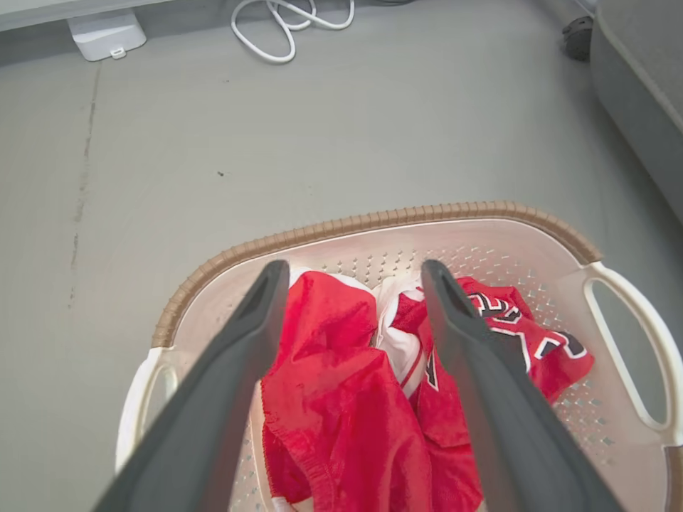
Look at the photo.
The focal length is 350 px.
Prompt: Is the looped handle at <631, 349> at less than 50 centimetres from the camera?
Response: Yes

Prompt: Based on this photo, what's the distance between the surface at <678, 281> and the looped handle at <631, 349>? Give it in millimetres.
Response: 115 millimetres

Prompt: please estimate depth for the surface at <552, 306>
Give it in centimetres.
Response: 25.5 centimetres

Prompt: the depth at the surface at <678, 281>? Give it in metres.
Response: 0.367 metres

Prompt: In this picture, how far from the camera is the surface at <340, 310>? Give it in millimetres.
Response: 253 millimetres

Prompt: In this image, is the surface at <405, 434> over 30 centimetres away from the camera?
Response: No

